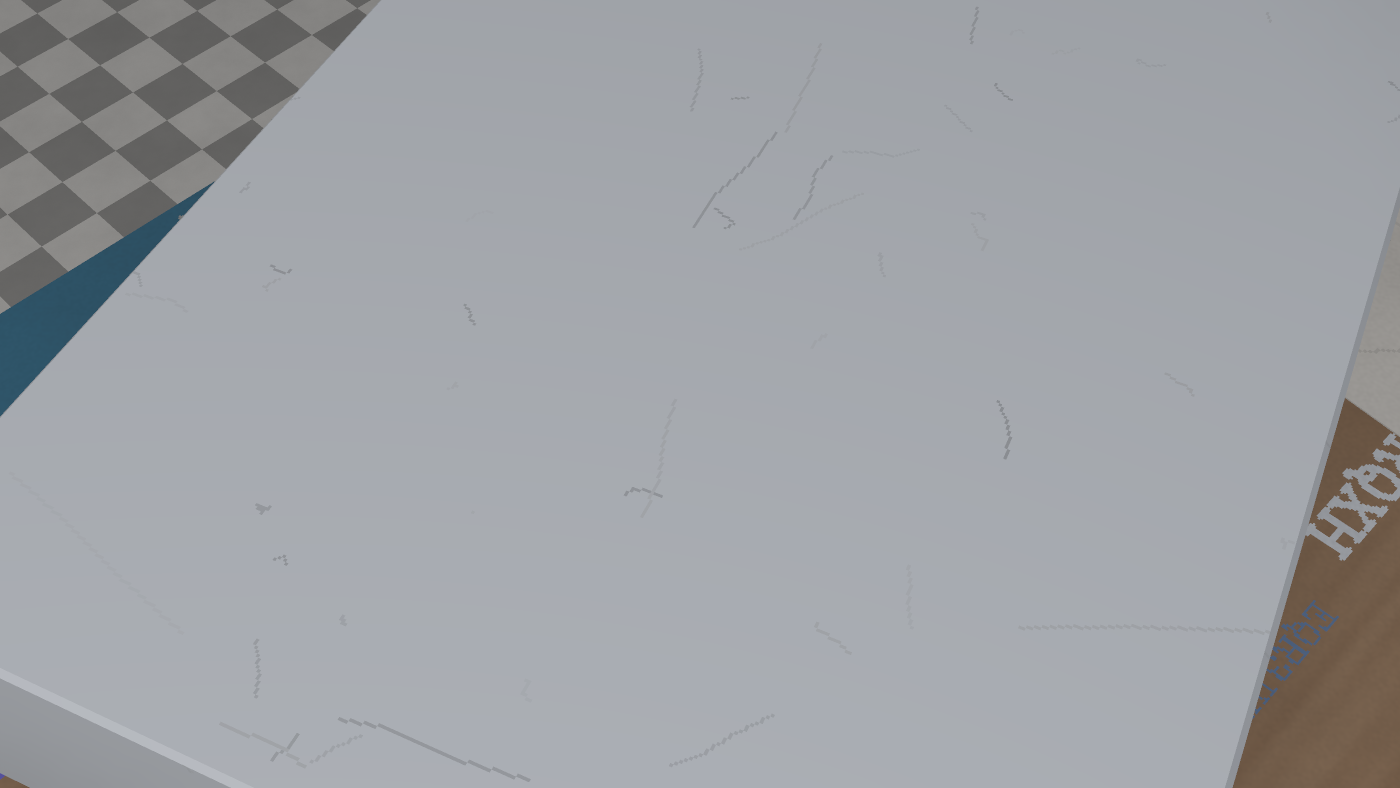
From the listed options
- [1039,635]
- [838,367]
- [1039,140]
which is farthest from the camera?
[1039,140]

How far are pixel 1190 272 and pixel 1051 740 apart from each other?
7.1 cm

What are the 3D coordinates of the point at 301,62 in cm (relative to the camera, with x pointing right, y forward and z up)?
(-37.0, 152.4, 30.8)

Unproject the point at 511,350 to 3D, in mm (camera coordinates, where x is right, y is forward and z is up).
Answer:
(-24, 207, 5)

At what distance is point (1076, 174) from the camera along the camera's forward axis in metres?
0.225

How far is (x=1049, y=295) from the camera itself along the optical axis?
21.1cm

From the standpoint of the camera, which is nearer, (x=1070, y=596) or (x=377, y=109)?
(x=1070, y=596)

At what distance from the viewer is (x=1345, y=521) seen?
0.784ft

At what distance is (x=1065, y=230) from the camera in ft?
0.717

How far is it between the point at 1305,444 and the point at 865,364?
0.175 ft

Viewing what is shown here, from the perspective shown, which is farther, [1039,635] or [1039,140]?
[1039,140]

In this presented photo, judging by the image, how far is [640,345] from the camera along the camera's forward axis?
0.207 meters

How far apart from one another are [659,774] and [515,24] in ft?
0.404

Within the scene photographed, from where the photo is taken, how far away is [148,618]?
183mm

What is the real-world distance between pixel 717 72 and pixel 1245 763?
0.120 meters

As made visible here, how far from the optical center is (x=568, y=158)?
228mm

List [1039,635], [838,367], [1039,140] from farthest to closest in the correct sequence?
[1039,140] → [838,367] → [1039,635]

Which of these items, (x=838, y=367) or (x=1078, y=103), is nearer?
(x=838, y=367)

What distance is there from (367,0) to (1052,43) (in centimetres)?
142.6

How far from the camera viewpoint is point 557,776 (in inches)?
6.74

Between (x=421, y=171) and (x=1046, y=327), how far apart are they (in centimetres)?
8.7

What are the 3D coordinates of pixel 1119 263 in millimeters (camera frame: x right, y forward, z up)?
(55, 215, 17)

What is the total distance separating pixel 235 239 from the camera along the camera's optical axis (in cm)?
21.9
